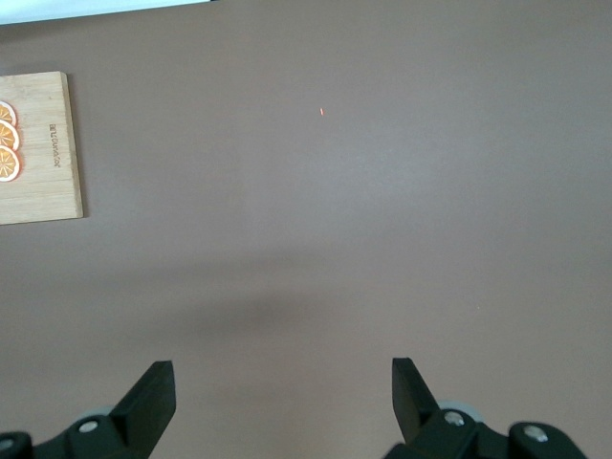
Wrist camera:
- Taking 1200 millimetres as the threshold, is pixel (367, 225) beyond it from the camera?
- no
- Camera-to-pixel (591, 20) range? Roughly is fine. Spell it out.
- five hundred seventy-five millimetres
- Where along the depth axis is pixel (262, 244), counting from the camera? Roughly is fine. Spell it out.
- six hundred fifteen millimetres
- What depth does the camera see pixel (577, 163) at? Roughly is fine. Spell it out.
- five hundred ninety millimetres
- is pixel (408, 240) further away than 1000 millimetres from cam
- no
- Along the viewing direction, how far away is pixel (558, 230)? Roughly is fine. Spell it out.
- five hundred ninety-eight millimetres
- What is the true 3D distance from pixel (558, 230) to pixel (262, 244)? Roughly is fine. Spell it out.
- four hundred eighty-six millimetres
